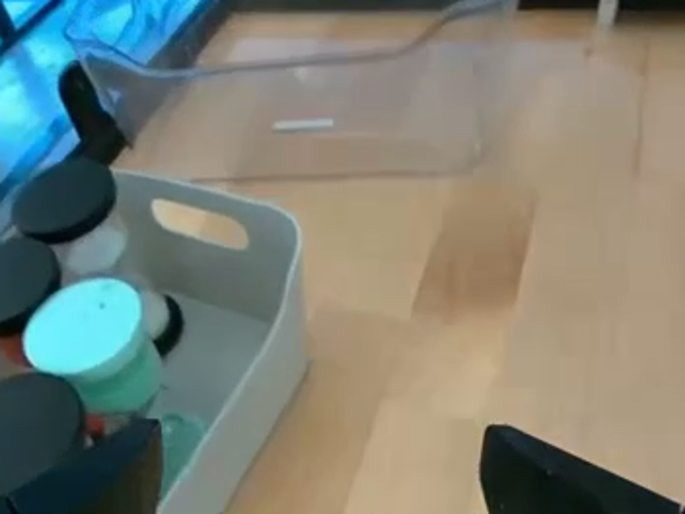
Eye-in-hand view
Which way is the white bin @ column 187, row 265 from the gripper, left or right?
left
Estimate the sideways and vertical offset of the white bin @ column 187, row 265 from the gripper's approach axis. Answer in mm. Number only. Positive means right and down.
(-50, 23)
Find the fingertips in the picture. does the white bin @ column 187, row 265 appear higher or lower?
higher
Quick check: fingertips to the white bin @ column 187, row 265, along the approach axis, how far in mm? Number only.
232
